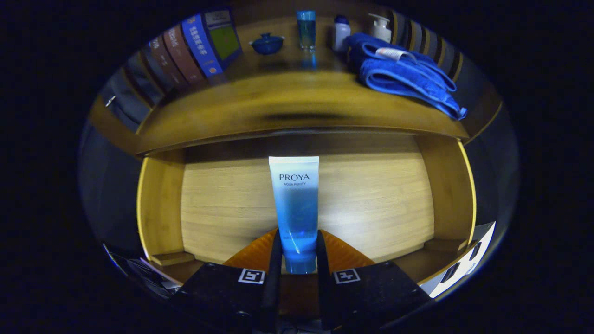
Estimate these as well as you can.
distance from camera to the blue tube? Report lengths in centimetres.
10.1 centimeters
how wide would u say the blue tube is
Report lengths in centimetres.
3.1 centimeters
